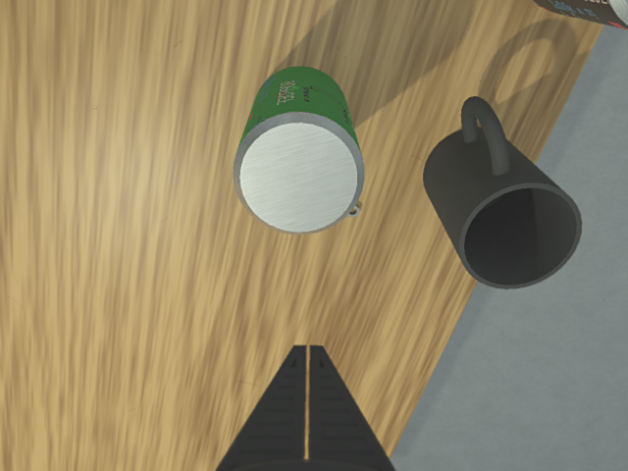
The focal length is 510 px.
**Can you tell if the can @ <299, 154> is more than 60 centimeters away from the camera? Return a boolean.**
false

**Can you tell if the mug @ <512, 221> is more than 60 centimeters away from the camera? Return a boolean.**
false

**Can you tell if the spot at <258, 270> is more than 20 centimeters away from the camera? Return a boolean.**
true

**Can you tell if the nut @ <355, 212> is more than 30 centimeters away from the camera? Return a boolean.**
true

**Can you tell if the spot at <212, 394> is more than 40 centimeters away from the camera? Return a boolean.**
true

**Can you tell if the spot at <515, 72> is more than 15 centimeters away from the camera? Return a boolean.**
true

